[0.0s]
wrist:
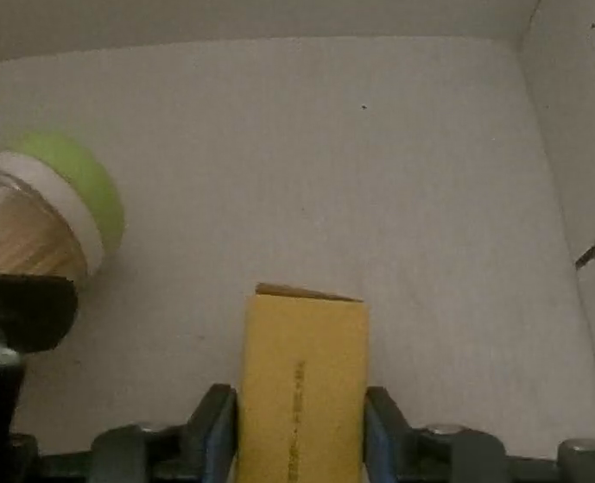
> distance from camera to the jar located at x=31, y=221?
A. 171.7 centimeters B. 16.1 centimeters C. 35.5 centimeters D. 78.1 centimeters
B
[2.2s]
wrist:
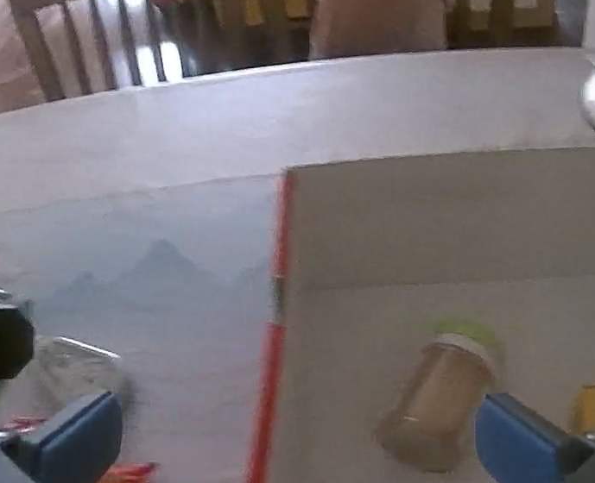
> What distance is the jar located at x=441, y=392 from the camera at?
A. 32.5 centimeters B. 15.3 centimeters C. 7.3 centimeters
A
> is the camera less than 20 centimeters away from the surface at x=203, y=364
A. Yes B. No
B
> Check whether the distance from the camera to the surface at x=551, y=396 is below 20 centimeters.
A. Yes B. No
B
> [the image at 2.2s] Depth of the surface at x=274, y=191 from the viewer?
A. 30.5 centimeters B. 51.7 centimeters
B
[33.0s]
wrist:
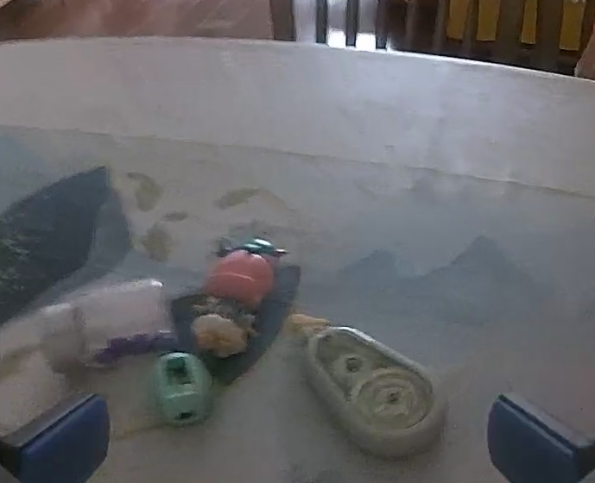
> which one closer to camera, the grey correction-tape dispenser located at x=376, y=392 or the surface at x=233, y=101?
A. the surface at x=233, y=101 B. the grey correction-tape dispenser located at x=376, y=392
B
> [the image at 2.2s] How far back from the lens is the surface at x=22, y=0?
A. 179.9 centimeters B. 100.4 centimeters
B
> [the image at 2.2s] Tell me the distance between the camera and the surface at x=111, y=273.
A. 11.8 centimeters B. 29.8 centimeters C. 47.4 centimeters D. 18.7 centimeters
C
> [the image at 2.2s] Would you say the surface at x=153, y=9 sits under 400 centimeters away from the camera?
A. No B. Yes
B
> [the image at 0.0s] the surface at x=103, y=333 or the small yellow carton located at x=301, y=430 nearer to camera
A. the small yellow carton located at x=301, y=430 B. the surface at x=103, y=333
A
